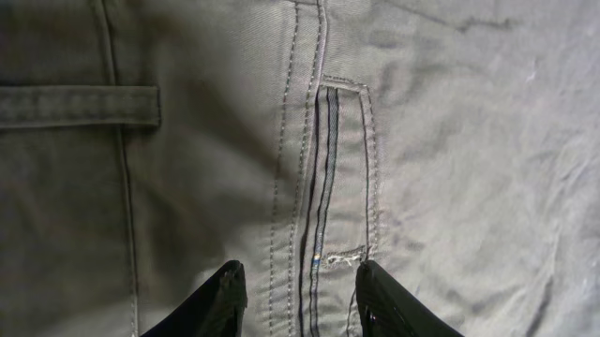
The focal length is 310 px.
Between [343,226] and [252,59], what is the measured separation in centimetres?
7.1

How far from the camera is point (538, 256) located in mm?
174

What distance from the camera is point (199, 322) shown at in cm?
5.9

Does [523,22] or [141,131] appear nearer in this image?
[141,131]

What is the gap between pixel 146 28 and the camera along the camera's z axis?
0.285 feet

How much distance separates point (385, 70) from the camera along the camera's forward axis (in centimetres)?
11.9

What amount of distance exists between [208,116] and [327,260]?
71mm

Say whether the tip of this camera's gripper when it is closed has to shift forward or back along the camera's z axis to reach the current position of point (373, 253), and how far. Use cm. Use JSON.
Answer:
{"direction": "forward", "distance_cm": 3.4}

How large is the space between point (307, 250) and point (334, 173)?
3.2 cm

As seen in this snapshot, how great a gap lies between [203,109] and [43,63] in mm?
42

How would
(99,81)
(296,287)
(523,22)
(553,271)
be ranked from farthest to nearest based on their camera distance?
(553,271)
(523,22)
(296,287)
(99,81)

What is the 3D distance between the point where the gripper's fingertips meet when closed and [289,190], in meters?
0.030

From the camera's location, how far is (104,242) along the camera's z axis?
91 millimetres

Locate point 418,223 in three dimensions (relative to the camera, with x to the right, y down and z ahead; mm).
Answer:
(51, 24, 133)

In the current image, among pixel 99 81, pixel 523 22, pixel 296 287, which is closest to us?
pixel 99 81

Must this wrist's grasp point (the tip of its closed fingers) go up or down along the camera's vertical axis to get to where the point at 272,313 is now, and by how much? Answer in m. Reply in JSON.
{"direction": "down", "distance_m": 0.022}

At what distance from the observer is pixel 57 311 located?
0.089 metres

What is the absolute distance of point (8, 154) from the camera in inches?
3.10

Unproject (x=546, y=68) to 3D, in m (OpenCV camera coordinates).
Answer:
(0.130, -0.053, 0.160)

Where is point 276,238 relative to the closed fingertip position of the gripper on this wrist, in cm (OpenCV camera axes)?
(-0.9, -0.8, 1.7)

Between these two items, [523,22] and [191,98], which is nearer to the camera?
[191,98]

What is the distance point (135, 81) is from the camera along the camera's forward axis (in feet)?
0.289

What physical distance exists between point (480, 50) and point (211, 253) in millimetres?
144

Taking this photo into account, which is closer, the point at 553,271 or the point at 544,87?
the point at 544,87

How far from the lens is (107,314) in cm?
9.4

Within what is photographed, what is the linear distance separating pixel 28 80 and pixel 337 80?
0.091 metres

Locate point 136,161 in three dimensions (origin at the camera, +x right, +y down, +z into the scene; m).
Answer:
(-0.050, -0.002, 0.091)
